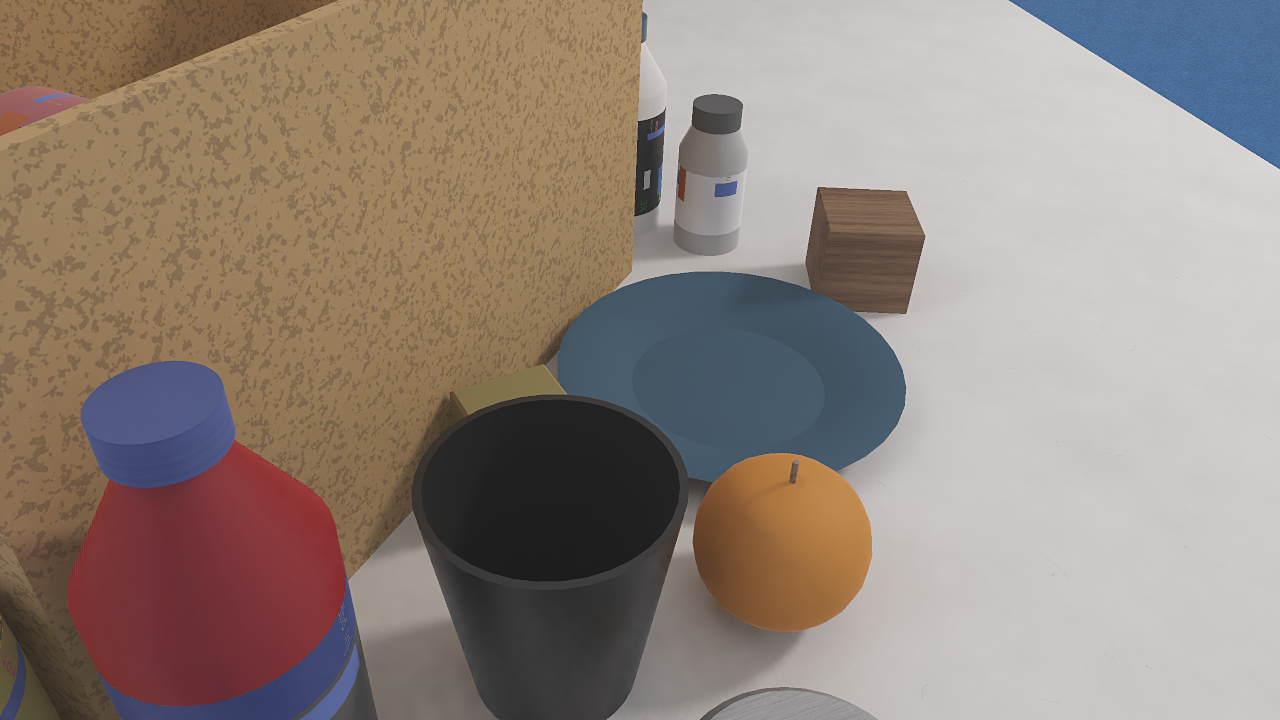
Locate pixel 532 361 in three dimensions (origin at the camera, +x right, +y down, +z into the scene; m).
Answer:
(-0.056, 0.001, 0.504)

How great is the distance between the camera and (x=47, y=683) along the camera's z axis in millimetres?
296

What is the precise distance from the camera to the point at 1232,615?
1.322 ft

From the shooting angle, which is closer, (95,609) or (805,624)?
(95,609)

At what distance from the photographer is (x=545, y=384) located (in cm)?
43.4

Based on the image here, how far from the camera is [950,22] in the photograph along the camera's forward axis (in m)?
1.020

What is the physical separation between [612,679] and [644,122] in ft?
1.186

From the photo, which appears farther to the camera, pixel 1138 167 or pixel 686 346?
pixel 1138 167

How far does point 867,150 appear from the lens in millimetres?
756

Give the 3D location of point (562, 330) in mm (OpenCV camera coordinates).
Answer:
(-42, -16, 528)

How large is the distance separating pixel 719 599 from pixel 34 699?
22.3cm

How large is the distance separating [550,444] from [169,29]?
36.8 centimetres

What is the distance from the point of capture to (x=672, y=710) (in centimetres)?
35.7

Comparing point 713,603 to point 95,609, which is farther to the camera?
point 713,603

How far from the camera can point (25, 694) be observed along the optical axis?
0.843ft

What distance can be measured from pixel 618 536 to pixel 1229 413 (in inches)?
13.87

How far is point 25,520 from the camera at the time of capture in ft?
0.814

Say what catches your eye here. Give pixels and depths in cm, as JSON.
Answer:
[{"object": "block", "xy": [864, 248], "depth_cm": 54.7}, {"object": "bottle", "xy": [711, 178], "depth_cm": 58.6}]
